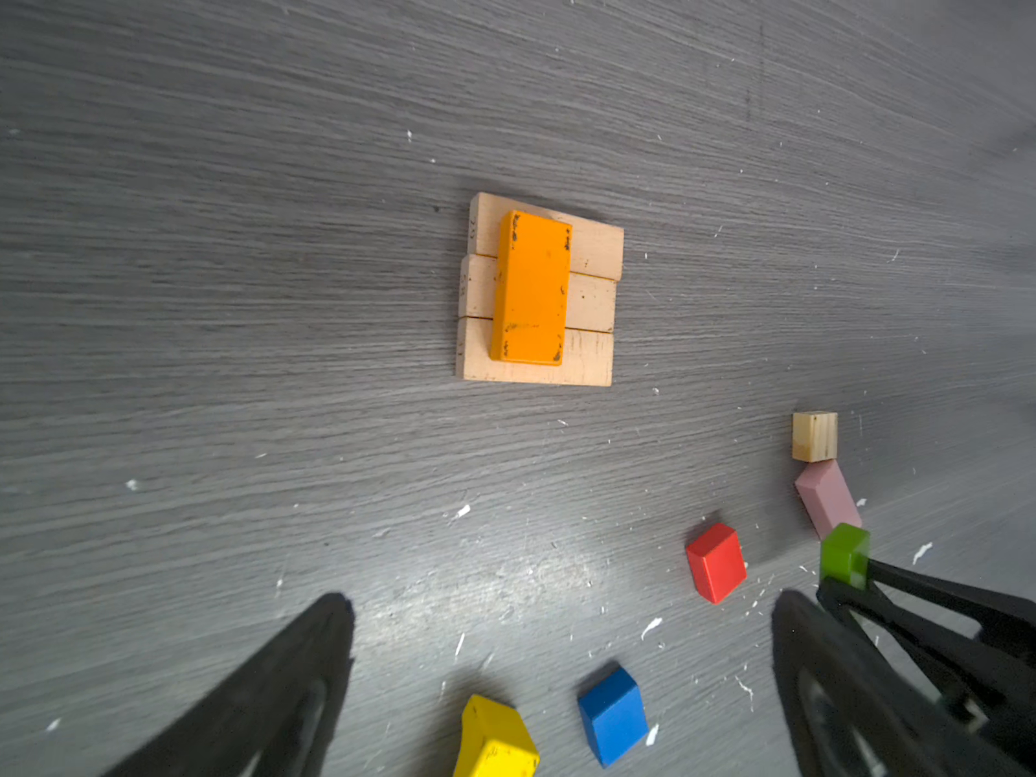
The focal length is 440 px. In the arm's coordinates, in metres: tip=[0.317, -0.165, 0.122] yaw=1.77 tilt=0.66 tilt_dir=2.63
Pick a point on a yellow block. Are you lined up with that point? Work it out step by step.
Yellow block: at (496, 748)
Going straight down, the gripper lands at: (435, 501)
Error right in the image ≈ 0.019 m
Error up in the image ≈ -0.091 m
Image right, in the arm's axes = (cos(yaw), sin(yaw)) = (cos(1.77), sin(1.77)) = (-0.198, 0.980)
Image up, in the arm's axes = (-sin(yaw), cos(yaw)) = (-0.980, -0.198)
Move = error right × image right + error up × image up = 0.019 × (-0.198, 0.980) + (-0.091) × (-0.980, -0.198) = (0.085, 0.037) m
New position = tip + move = (0.317, -0.165) + (0.085, 0.037) = (0.402, -0.128) m
Length of the move = √(0.085² + 0.037²) = 0.093 m
Lined up (within 0.02 m)? 0.093 ≥ 0.02, so no
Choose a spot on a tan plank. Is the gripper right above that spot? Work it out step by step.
Tan plank: at (590, 346)
Going straight down, the gripper lands at: (435, 501)
Error right in the image ≈ 0.070 m
Error up in the image ≈ 0.065 m
Image right, in the arm's axes = (cos(yaw), sin(yaw)) = (cos(1.77), sin(1.77)) = (-0.198, 0.980)
Image up, in the arm's axes = (-sin(yaw), cos(yaw)) = (-0.980, -0.198)
Move = error right × image right + error up × image up = 0.070 × (-0.198, 0.980) + 0.065 × (-0.980, -0.198) = (-0.078, 0.056) m
New position = tip + move = (0.317, -0.165) + (-0.078, 0.056) = (0.239, -0.109) m
Length of the move = √((-0.078)² + 0.056²) = 0.096 m
Lined up (within 0.02 m)? 0.096 ≥ 0.02, so no
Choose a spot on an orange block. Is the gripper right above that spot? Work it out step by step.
Orange block: at (535, 252)
Going straight down, the gripper lands at: (435, 501)
Error right in the image ≈ 0.035 m
Error up in the image ≈ 0.100 m
Image right, in the arm's axes = (cos(yaw), sin(yaw)) = (cos(1.77), sin(1.77)) = (-0.198, 0.980)
Image up, in the arm's axes = (-sin(yaw), cos(yaw)) = (-0.980, -0.198)
Move = error right × image right + error up × image up = 0.035 × (-0.198, 0.980) + 0.100 × (-0.980, -0.198) = (-0.105, 0.015) m
New position = tip + move = (0.317, -0.165) + (-0.105, 0.015) = (0.212, -0.150) m
Length of the move = √((-0.105)² + 0.015²) = 0.106 m
Lined up (within 0.02 m)? 0.106 ≥ 0.02, so no
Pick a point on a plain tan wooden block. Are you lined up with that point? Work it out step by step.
Plain tan wooden block: at (595, 238)
Going straight down, the gripper lands at: (435, 501)
Error right in the image ≈ 0.071 m
Error up in the image ≈ 0.114 m
Image right, in the arm's axes = (cos(yaw), sin(yaw)) = (cos(1.77), sin(1.77)) = (-0.198, 0.980)
Image up, in the arm's axes = (-sin(yaw), cos(yaw)) = (-0.980, -0.198)
Move = error right × image right + error up × image up = 0.071 × (-0.198, 0.980) + 0.114 × (-0.980, -0.198) = (-0.126, 0.047) m
New position = tip + move = (0.317, -0.165) + (-0.126, 0.047) = (0.191, -0.118) m
Length of the move = √((-0.126)² + 0.047²) = 0.134 m
Lined up (within 0.02 m)? 0.134 ≥ 0.02, so no
